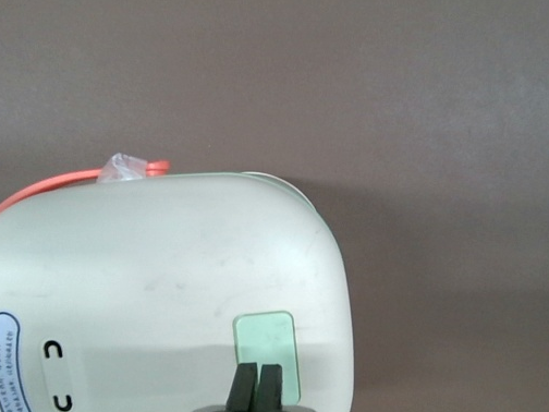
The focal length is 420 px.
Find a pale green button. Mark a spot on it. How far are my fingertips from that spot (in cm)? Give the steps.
Where the fingertips would meet: at (263, 376), depth ≈ 15.5 cm
Pale green button: at (265, 335), depth ≈ 18.0 cm
Forward = object depth - fingertip depth = 18.0 - 15.5 = 2.5 cm
Right of the fingertips ≈ -0.1 cm
Down from the fingertips ≈ -0.9 cm
Distance = √(forward² + right² + down²) = √(2.5² + (-0.1)² + (-0.9)²) = 2.7 cm
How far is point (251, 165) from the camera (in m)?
0.353
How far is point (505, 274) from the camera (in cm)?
36.1
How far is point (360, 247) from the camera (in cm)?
36.1
